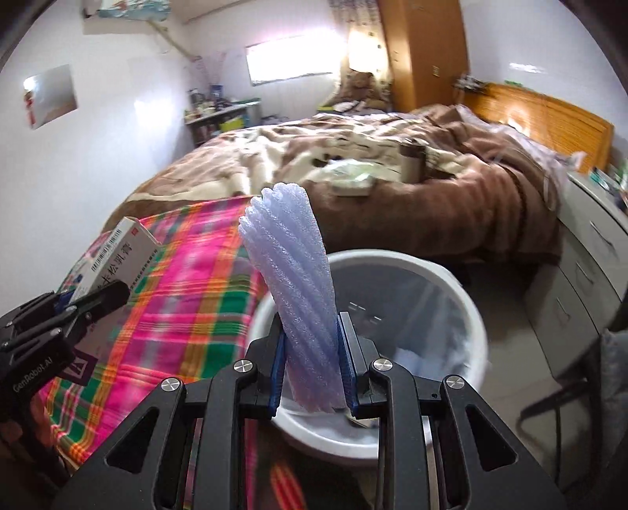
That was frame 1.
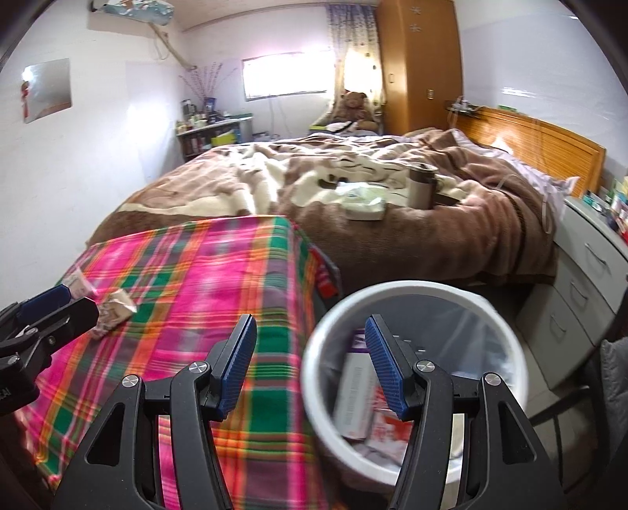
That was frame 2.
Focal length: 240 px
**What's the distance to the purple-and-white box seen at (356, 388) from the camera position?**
24 cm

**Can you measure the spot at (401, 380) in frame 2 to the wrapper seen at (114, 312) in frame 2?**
35 cm

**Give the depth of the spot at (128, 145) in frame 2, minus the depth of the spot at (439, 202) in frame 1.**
80 cm

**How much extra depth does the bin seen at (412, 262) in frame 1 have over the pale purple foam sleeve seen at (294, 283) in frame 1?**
17 cm

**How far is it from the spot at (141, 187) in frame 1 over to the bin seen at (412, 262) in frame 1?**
98 cm

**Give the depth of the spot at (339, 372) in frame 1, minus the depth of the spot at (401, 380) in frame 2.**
3 cm

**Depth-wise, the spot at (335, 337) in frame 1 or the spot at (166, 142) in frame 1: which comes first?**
The spot at (335, 337) in frame 1

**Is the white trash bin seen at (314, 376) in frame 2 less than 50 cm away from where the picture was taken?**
Yes

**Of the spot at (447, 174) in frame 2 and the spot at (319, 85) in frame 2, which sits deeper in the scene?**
The spot at (319, 85) in frame 2

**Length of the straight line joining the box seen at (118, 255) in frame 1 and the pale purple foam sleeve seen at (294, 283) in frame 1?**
12 cm

